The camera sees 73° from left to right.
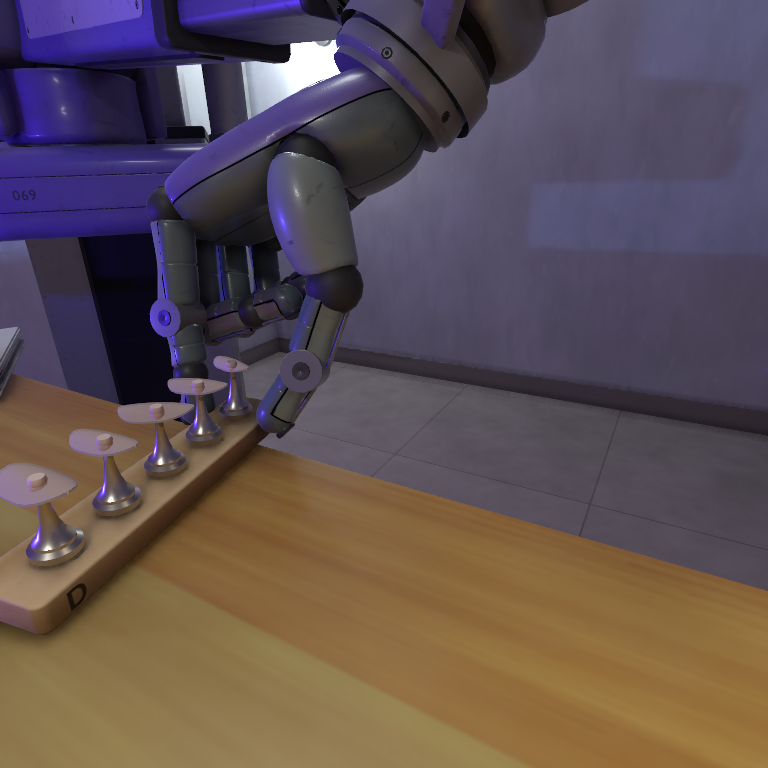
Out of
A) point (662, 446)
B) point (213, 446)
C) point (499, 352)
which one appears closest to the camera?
point (213, 446)

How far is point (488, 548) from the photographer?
147mm

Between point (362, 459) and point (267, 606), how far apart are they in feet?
5.027

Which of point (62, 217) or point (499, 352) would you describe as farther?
point (499, 352)

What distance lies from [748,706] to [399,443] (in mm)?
1643

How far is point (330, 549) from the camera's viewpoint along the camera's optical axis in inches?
5.87

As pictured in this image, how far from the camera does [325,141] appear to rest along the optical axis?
0.186 metres

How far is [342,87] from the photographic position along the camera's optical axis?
0.602ft

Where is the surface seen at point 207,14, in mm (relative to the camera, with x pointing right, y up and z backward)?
(-103, 215, -300)

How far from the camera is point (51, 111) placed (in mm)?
523

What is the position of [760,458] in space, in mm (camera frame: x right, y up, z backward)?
(1152, -228, -1576)

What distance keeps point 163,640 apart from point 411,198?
2082mm

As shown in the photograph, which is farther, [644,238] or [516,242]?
[516,242]

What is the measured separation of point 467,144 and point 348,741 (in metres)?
2.020

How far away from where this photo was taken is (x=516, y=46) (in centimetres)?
19.3

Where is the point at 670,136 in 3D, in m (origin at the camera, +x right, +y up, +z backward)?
(0.868, 0.750, -1.561)

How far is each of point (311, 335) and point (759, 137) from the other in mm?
1805

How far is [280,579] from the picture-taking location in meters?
0.139

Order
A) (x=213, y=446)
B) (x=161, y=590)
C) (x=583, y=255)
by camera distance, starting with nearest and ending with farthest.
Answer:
(x=161, y=590)
(x=213, y=446)
(x=583, y=255)

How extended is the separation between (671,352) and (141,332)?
1668 millimetres

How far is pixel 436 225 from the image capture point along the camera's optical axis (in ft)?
6.650

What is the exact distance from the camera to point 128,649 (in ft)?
0.393

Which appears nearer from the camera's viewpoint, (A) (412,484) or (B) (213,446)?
(B) (213,446)
